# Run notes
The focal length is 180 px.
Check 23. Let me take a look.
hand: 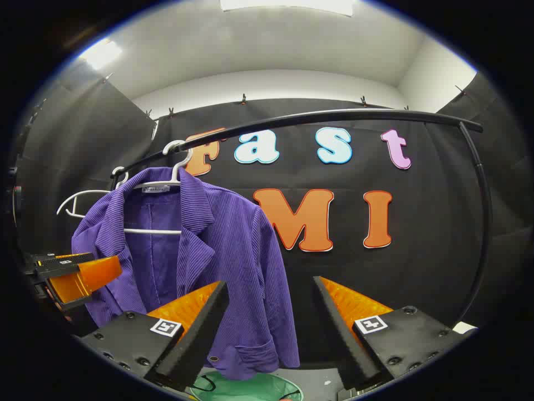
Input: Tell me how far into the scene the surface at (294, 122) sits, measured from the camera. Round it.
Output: That's 22 cm.
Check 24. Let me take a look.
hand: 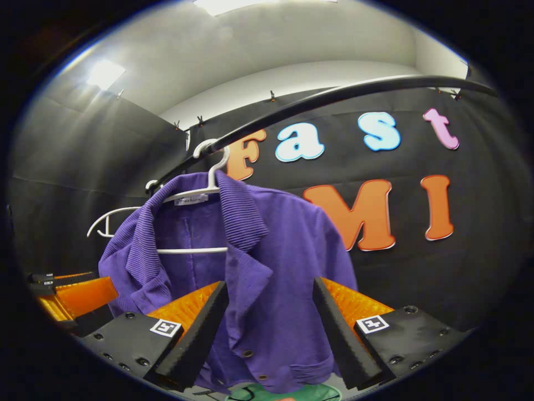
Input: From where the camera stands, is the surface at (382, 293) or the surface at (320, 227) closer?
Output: The surface at (320, 227) is the nearer one.
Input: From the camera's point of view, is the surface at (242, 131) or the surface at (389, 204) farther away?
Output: Farther: the surface at (389, 204)
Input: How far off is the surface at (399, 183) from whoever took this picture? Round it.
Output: It's about 60 cm away.
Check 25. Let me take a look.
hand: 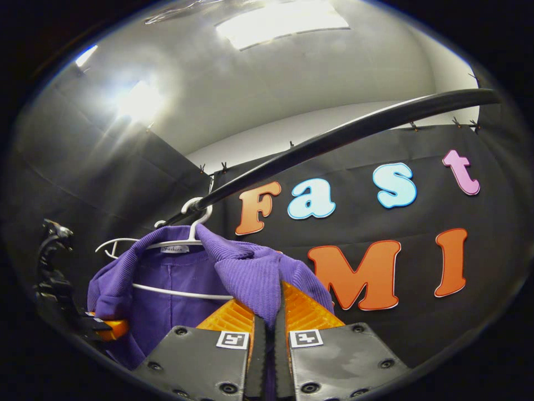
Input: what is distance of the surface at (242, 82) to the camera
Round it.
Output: Somewhere near 152 cm.
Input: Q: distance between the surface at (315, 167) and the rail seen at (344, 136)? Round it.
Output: Close to 84 cm.
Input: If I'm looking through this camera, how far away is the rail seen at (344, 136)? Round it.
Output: Roughly 12 cm from the viewpoint.
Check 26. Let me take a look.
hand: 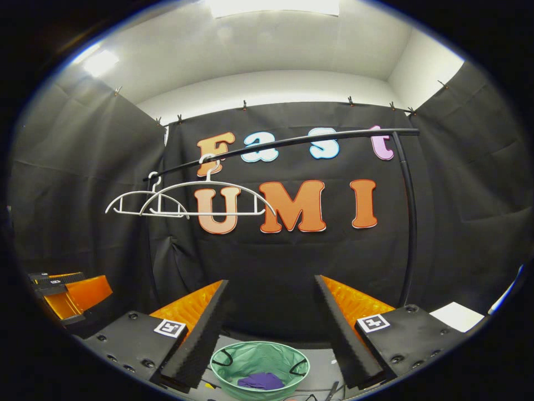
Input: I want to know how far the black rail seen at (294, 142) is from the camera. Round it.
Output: The depth is 41 cm.
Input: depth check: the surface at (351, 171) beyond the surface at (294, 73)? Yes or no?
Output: no
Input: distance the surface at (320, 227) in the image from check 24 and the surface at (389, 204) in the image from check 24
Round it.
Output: ~54 cm
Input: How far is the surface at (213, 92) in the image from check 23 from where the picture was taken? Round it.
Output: Roughly 148 cm.
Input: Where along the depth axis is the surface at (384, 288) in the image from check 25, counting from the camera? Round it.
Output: About 47 cm from the camera.
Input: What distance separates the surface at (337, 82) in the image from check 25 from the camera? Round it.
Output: 138 cm, roughly.
